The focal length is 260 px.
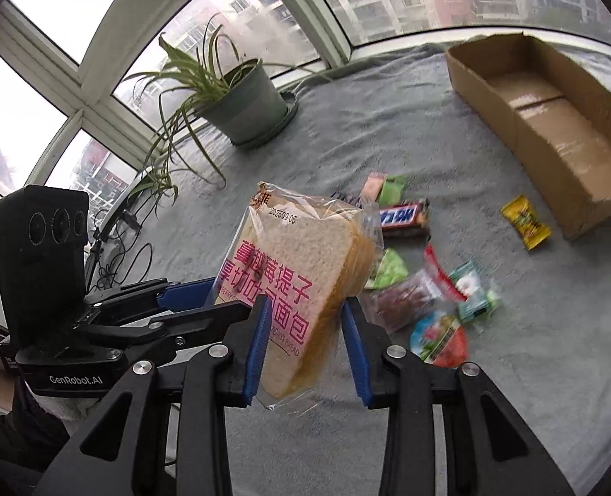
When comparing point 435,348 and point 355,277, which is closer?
point 355,277

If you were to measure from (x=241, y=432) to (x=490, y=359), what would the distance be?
0.782 ft

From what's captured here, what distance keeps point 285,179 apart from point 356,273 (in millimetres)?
250

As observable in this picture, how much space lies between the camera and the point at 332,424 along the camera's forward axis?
6.90 inches

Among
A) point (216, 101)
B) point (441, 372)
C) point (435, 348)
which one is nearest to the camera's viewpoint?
point (441, 372)

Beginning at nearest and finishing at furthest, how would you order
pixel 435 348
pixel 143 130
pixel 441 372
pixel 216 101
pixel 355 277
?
1. pixel 441 372
2. pixel 355 277
3. pixel 435 348
4. pixel 216 101
5. pixel 143 130

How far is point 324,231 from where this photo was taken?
11.5 centimetres

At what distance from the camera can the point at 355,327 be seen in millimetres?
94

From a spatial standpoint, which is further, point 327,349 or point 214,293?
point 214,293

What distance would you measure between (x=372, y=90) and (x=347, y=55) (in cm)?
13.4

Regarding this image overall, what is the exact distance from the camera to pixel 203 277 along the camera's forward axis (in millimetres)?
338

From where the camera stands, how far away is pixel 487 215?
0.595 ft

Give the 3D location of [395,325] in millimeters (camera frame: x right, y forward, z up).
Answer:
(65, 170, -56)

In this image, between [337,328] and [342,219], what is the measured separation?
0.053m

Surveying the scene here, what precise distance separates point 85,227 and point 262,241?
0.144m

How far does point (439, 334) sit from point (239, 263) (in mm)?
142

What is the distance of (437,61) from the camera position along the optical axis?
291 millimetres

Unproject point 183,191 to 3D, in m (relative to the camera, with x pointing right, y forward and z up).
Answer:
(-0.266, 0.502, 0.123)

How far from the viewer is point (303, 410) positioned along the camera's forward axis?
19.3 cm

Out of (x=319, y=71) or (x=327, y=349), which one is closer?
(x=327, y=349)

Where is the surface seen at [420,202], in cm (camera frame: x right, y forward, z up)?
(10.0, 20.3, 3.9)

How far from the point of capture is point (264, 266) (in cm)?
13.1

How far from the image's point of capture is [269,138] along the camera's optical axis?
40.0 centimetres
